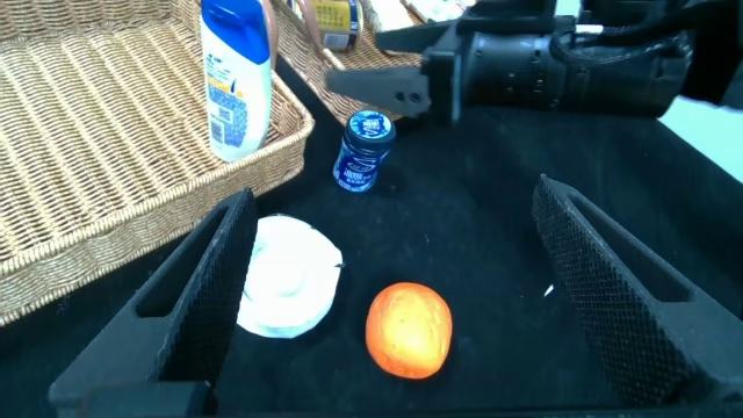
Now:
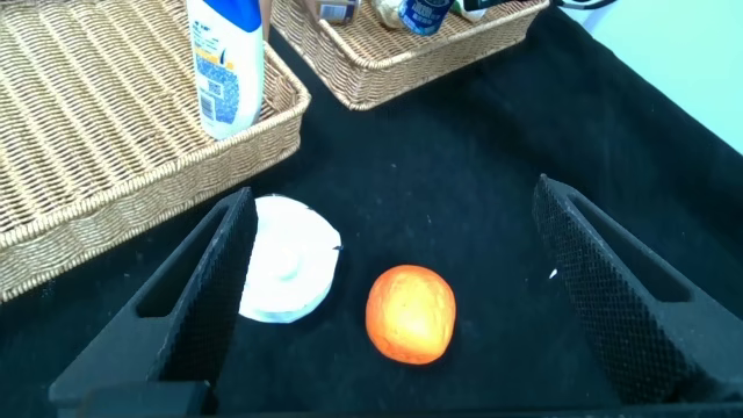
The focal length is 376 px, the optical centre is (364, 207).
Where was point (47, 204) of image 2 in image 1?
[64, 223]
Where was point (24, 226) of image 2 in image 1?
[47, 244]
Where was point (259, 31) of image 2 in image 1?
[267, 63]
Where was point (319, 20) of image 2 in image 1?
[323, 49]
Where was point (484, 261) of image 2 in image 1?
[481, 279]
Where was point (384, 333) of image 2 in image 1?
[383, 348]
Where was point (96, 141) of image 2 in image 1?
[111, 163]
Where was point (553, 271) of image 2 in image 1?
[548, 288]
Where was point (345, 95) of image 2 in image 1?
[347, 119]
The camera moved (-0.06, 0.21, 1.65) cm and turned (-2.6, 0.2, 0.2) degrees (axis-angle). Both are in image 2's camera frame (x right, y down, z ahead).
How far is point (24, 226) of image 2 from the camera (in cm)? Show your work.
Same point in image 1: (47, 244)
Lens distortion: small
Corrected for the turn = (47, 244) rotated by (2.6, -0.2, -0.2) degrees = (46, 228)
Shift in x = 46 − 24 = 22 px
Pixels from centre = 46 − 364 = -318 px
Depth = (focal length × move right − pixels from centre × move ahead) ÷ shift = (376 × (-0.06) − (-318) × 1.65) ÷ 22 = (-22.56 − (-524.7)) ÷ 22 = 502.14 ÷ 22 = 22.8 cm
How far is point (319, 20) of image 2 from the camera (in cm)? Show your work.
Same point in image 1: (323, 49)
Lens distortion: small
Corrected for the turn = (323, 49) rotated by (2.6, -0.2, -0.2) degrees = (320, 29)
Shift in y = 29 − 20 = 9 px, too small to triangulate
Depth by eye ≈ 40.6 cm
